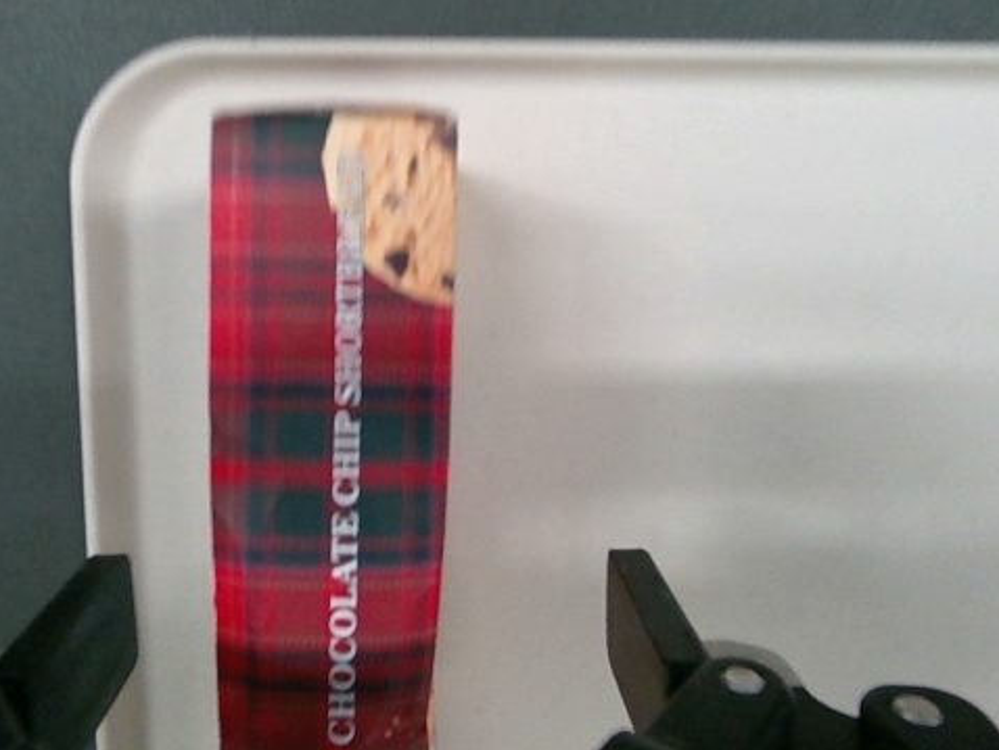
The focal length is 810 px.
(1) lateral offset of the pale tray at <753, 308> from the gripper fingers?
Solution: 98 millimeters to the right, approximately.
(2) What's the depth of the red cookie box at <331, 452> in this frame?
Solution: The red cookie box at <331, 452> sits about 104 millimeters away.
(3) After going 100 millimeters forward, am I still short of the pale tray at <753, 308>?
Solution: No.
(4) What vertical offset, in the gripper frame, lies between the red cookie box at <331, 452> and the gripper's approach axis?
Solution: Move 42 millimeters up.
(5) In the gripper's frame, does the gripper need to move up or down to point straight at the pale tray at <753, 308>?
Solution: To aim directly at the pale tray at <753, 308>, the end effector must shift, in its own frame, up.
